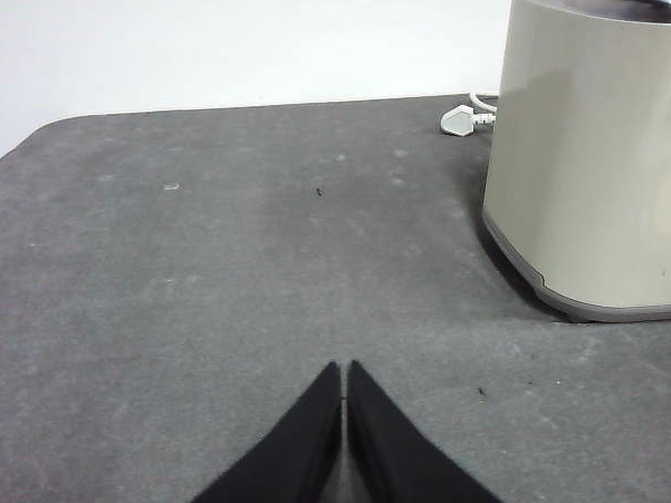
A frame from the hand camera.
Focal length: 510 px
(1) How far away does the spot at column 305, row 386 sit from the point where this was shot? Measure in mm.
Solution: Roughly 277 millimetres from the viewpoint.
(2) I need to know: is the spot at column 660, row 436 nearer the camera than the spot at column 166, row 162 is? Write 1 for yes and 0 for no.
Solution: 1
(3) what's the gap in depth from the spot at column 250, row 424 to the spot at column 256, row 327
Measure in mm.
Solution: by 63 millimetres
